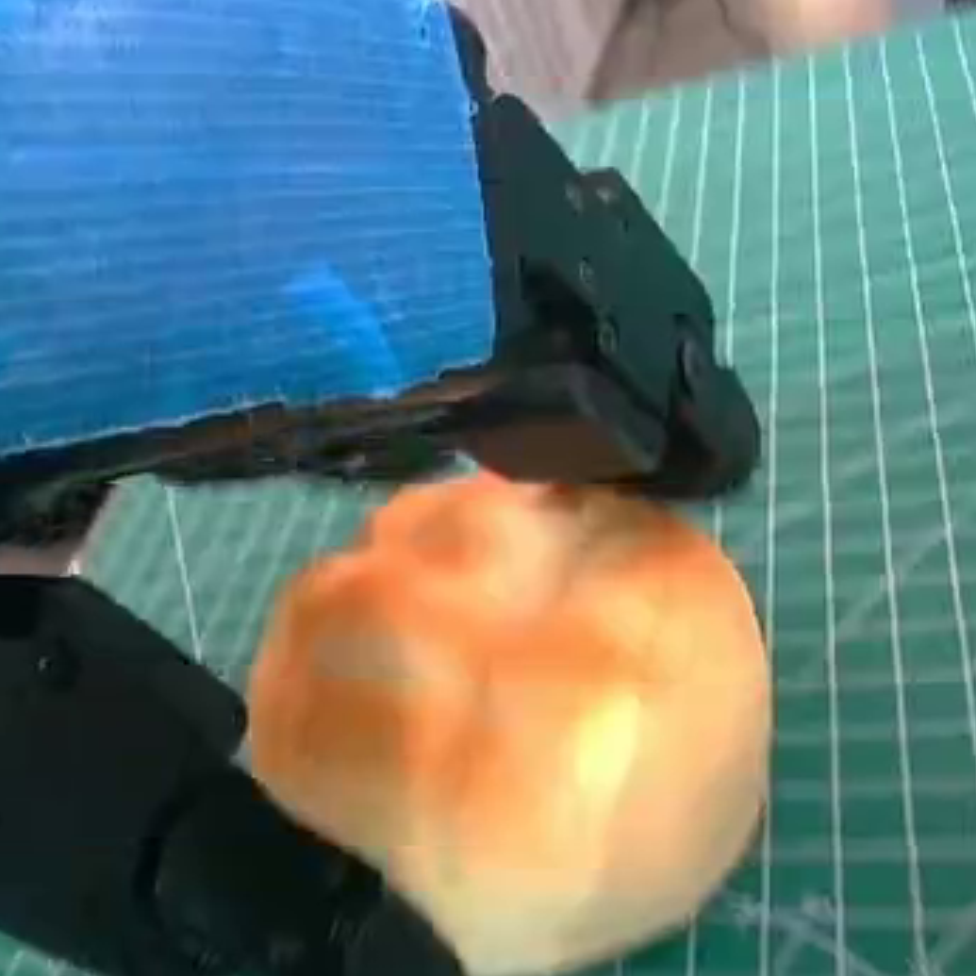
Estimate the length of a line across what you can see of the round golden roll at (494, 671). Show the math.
Real size ~ 6.3 cm
Edge pixels: (351, 544), (723, 875)
Size in pixels = sqrt((723 - 351)**2 + (875 - 544)**2) = 498 px
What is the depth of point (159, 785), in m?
0.09
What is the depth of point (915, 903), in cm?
14.3
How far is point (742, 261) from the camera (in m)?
0.26
